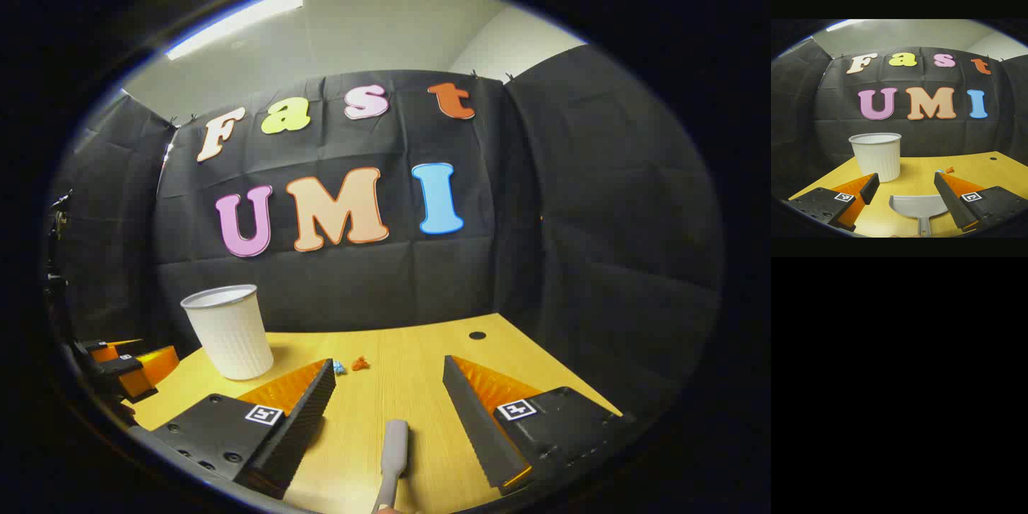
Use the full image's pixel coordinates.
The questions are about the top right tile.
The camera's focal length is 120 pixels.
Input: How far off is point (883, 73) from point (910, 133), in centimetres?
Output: 43.5 cm
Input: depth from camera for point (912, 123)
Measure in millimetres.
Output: 607 mm
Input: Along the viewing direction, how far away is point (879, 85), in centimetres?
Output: 61.6 cm
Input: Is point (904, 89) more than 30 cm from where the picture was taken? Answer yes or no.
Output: yes
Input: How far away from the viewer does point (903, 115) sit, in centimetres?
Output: 60.9 cm
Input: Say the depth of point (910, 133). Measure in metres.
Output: 0.610 m
